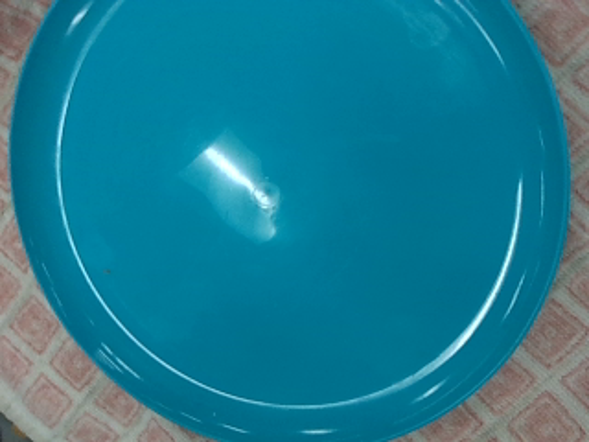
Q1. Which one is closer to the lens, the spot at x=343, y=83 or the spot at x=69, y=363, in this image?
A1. The spot at x=343, y=83.

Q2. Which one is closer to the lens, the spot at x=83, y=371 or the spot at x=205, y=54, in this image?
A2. The spot at x=205, y=54.

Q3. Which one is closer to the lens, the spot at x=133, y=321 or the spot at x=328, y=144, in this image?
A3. The spot at x=328, y=144.

